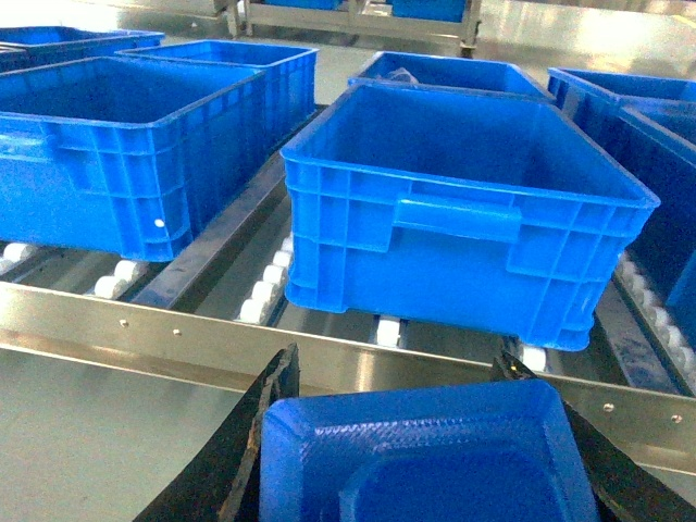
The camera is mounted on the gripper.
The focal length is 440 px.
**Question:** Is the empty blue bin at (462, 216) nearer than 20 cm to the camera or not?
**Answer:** no

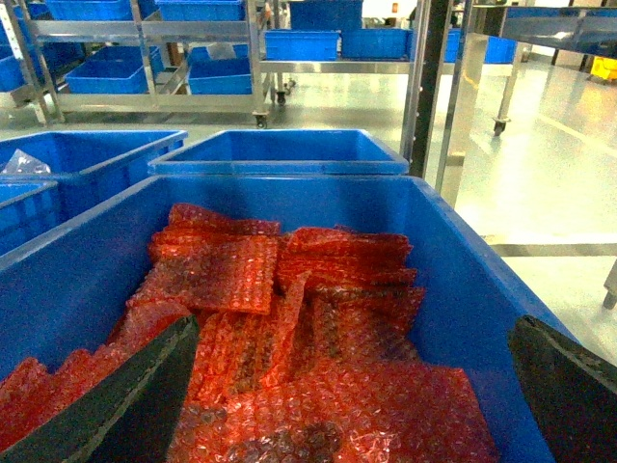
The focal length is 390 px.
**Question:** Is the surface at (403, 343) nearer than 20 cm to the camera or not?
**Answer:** no

